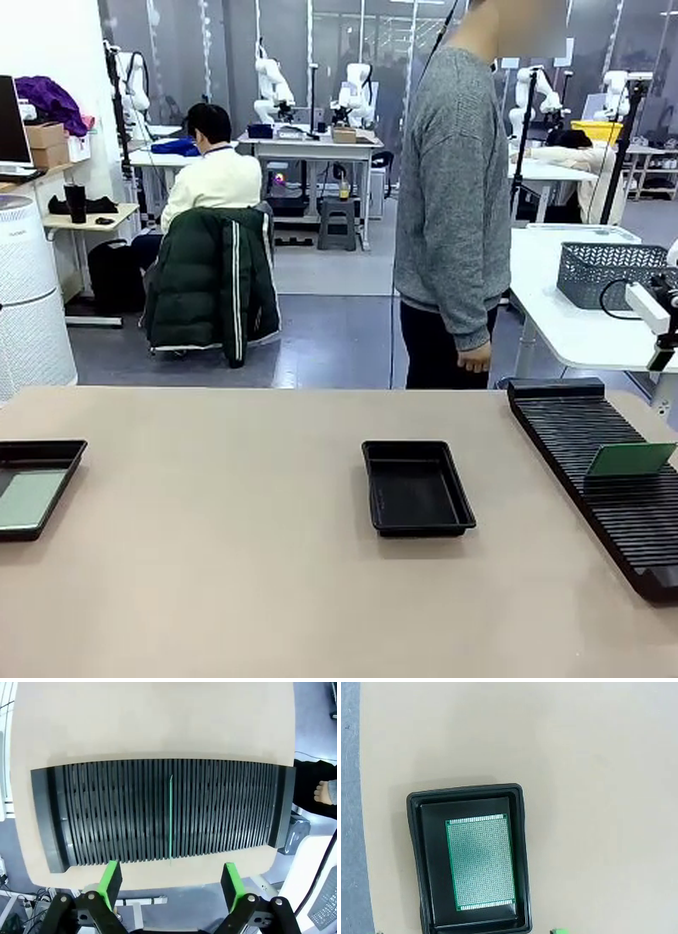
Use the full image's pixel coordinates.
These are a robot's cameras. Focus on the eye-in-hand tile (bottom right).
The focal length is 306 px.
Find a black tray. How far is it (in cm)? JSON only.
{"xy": [418, 865], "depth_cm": 35.9}
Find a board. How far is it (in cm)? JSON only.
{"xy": [482, 861], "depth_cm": 39.4}
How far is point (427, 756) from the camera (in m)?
0.382
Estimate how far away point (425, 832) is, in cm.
38.5
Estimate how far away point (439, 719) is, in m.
0.379
